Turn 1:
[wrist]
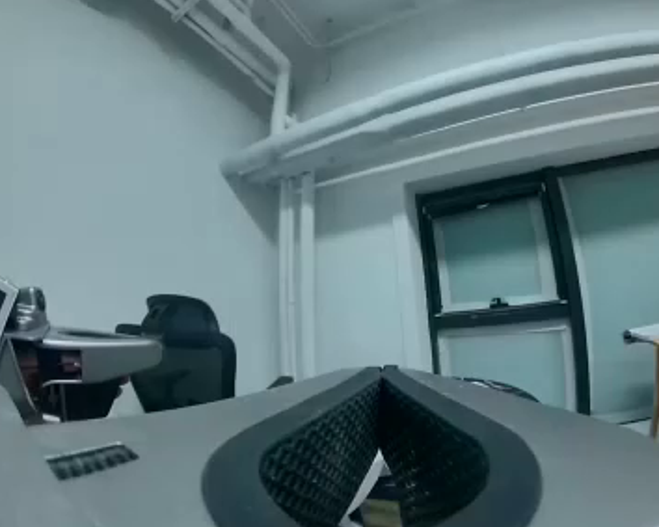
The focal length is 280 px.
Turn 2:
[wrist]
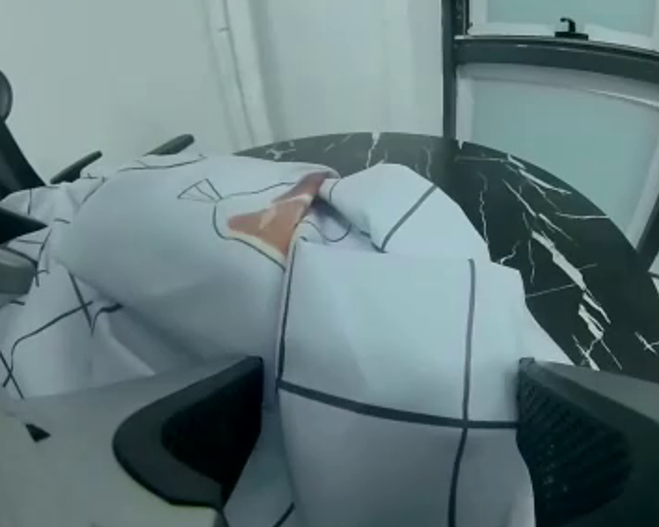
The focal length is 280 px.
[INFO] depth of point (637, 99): 0.5 meters
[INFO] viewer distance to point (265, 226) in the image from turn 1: 2.1 meters
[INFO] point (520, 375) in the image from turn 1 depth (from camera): 1.5 meters
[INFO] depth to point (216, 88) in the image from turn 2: 1.3 meters
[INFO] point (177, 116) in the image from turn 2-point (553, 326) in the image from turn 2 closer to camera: point (553, 326) in the image from turn 2
